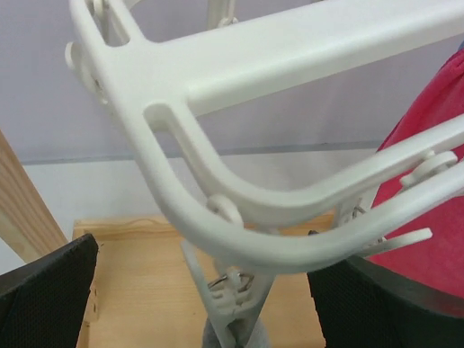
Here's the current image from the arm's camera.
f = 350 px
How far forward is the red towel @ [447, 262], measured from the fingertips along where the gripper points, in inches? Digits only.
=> 5.1
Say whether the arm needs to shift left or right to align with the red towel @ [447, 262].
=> right
